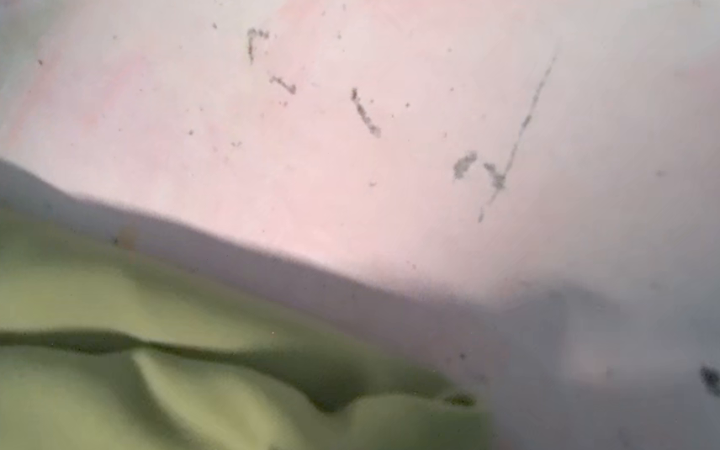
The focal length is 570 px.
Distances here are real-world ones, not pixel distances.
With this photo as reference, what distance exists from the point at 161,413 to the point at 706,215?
0.101 m

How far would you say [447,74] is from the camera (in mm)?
103

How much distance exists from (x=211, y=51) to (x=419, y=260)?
0.214 ft

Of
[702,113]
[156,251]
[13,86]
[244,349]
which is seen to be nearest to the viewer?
[702,113]

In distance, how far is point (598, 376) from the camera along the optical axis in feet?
0.307

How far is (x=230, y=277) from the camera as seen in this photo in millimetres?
125

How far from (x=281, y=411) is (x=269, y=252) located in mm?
33

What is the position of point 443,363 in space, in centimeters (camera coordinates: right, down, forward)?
(1.5, 2.3, 10.5)

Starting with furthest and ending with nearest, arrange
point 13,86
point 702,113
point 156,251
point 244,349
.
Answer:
point 13,86, point 156,251, point 244,349, point 702,113

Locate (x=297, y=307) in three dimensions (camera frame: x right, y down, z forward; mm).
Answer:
(-13, 15, 118)

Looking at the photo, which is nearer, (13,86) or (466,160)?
(466,160)

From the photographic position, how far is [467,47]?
0.101 meters

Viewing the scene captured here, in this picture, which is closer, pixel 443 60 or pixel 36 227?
pixel 443 60

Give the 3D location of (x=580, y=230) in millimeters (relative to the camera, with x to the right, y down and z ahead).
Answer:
(36, 1, 94)

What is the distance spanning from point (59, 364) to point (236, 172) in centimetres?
5.2

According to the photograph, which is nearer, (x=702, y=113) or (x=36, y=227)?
(x=702, y=113)

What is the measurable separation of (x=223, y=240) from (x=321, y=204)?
26mm

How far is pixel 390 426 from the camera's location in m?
0.090

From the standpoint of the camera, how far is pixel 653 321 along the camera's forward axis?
90mm

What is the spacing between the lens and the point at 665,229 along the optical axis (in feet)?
0.290

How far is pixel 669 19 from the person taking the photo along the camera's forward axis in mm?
86

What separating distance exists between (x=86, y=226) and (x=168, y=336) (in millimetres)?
46

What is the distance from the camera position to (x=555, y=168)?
95 millimetres
